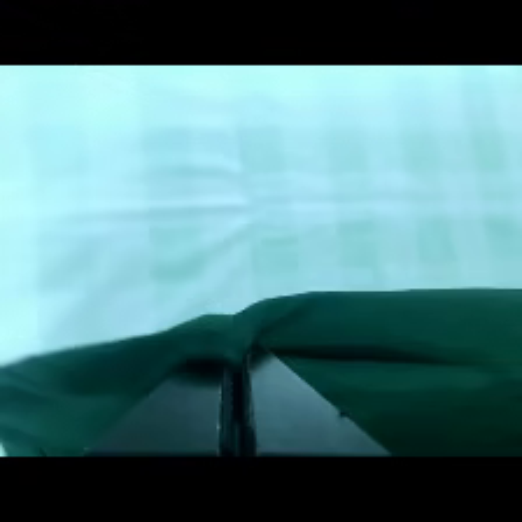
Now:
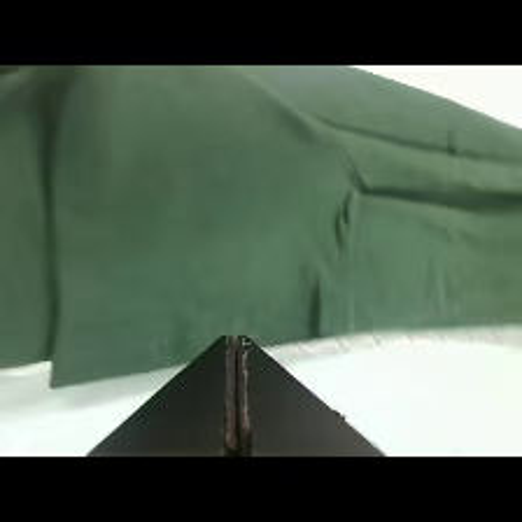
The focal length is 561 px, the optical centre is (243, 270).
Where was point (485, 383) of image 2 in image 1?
out of view
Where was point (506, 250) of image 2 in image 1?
out of view
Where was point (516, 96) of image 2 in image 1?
out of view
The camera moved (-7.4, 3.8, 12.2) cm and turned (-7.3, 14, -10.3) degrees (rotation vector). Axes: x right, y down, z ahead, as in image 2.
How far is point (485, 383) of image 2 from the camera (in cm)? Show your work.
In image 1: out of view, so can't triangulate
Depth by eye ≈ 44.1 cm
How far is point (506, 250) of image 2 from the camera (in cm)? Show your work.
In image 1: out of view, so can't triangulate
Depth by eye ≈ 45.7 cm
